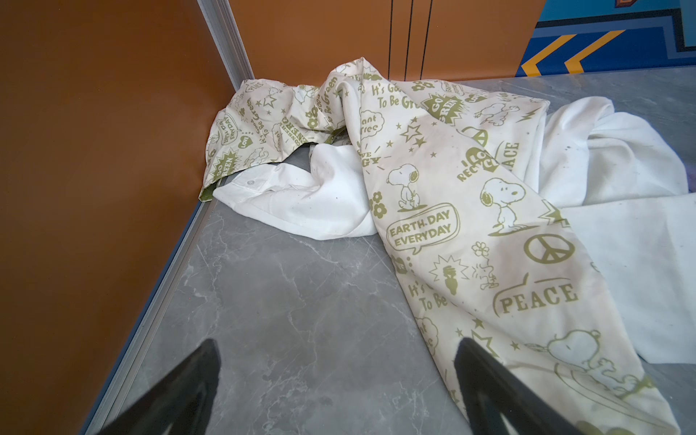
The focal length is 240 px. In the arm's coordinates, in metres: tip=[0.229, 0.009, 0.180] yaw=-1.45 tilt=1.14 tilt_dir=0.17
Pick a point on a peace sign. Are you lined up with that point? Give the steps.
Peace sign: pixel (547, 248)
Going straight down, the gripper lands at: (357, 392)
Offset right in the picture ≈ 0.159 m
Offset up in the picture ≈ 0.079 m
Picture right, in the arm's axes = (cos(yaw), sin(yaw)) = (cos(-1.45), sin(-1.45)) = (0.121, -0.993)
Picture up, in the arm's axes = (-sin(yaw), cos(yaw)) = (0.993, 0.121)
Move = offset right × picture right + offset up × picture up = 0.159 × (0.121, -0.993) + 0.079 × (0.993, 0.121) = (0.098, -0.148) m
New position = tip + move = (0.229, 0.009) + (0.098, -0.148) = (0.327, -0.139) m
Distance to move = √(0.098² + (-0.148)²) = 0.178 m
Lined up (within 0.02 m)? 0.178 ≥ 0.02, so no
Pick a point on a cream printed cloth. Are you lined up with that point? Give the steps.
Cream printed cloth: pixel (501, 281)
Going straight down, the gripper lands at: (357, 392)
Offset right in the picture ≈ 0.126 m
Offset up in the picture ≈ 0.064 m
Picture right, in the arm's axes = (cos(yaw), sin(yaw)) = (cos(-1.45), sin(-1.45)) = (0.121, -0.993)
Picture up, in the arm's axes = (-sin(yaw), cos(yaw)) = (0.993, 0.121)
Move = offset right × picture right + offset up × picture up = 0.126 × (0.121, -0.993) + 0.064 × (0.993, 0.121) = (0.079, -0.117) m
New position = tip + move = (0.229, 0.009) + (0.079, -0.117) = (0.308, -0.108) m
Distance to move = √(0.079² + (-0.117)²) = 0.141 m
Lined up (within 0.02 m)? 0.141 ≥ 0.02, so no
